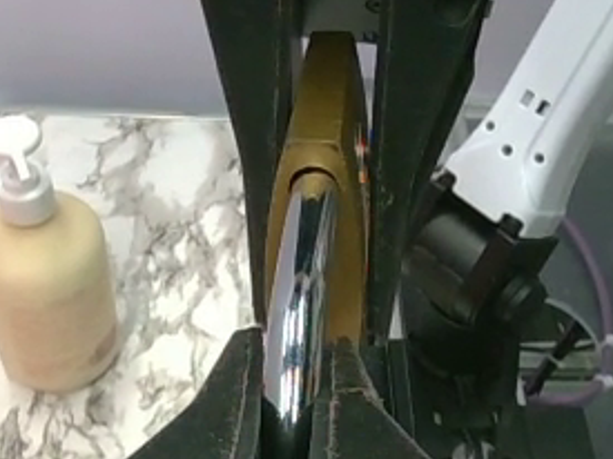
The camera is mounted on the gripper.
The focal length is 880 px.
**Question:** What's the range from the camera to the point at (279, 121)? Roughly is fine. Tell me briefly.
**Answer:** Looks like 176 millimeters.

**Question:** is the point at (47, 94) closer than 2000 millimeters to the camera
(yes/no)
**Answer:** yes

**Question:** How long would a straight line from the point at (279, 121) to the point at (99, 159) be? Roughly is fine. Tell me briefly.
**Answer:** About 574 millimeters, straight-line.

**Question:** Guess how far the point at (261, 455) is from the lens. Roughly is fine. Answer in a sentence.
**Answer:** Its depth is about 93 millimeters.

